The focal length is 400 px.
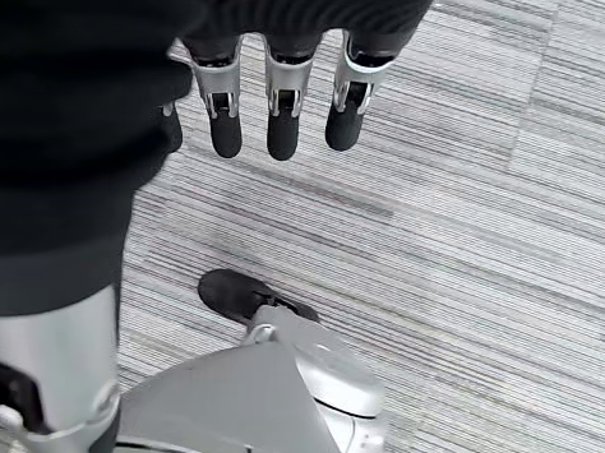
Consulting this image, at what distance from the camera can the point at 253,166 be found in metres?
0.60

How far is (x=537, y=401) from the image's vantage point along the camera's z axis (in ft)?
1.89

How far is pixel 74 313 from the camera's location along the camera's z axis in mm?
62

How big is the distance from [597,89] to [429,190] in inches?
10.98

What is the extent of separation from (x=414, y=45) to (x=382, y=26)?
596mm

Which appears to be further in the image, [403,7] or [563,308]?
[563,308]

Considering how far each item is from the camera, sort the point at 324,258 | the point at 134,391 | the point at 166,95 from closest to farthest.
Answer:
the point at 166,95 → the point at 134,391 → the point at 324,258

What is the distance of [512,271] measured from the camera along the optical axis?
0.60 m

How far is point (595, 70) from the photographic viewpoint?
0.64m

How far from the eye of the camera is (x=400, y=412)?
565mm

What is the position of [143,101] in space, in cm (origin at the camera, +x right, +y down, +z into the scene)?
(-2.5, -2.0, 6.1)

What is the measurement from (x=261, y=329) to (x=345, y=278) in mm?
248

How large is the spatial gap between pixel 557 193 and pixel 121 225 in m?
0.67

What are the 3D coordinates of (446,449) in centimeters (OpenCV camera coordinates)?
(19.3, 30.4, 56.2)

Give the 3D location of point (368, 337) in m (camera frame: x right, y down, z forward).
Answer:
(0.091, 0.157, 0.577)

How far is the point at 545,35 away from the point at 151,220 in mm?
638

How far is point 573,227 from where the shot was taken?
0.61 m

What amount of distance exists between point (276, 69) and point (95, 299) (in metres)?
0.14

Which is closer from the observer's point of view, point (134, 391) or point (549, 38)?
point (134, 391)

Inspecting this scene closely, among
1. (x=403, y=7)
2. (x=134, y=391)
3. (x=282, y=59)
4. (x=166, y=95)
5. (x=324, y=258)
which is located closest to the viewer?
(x=166, y=95)

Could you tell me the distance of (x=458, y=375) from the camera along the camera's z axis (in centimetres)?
57.6

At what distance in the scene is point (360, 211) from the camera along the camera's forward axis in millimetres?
601

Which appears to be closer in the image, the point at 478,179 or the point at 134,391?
the point at 134,391
